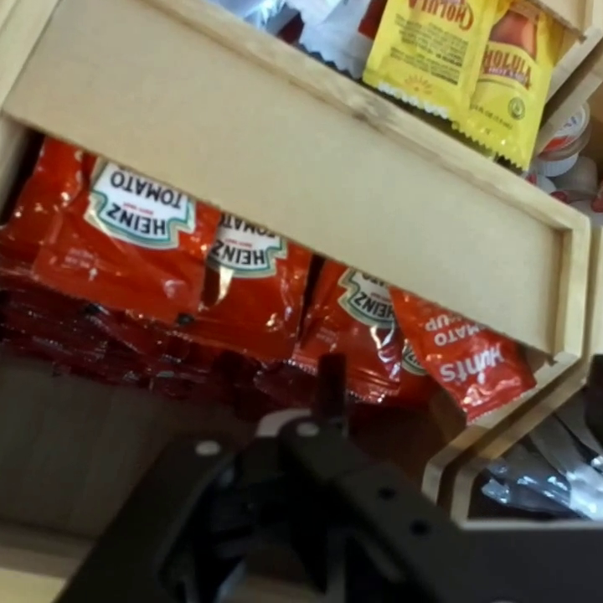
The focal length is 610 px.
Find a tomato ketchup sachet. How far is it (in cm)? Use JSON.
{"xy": [472, 358], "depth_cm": 16.7}
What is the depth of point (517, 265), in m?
0.176
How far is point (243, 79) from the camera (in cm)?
14.3
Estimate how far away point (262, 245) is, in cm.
15.9
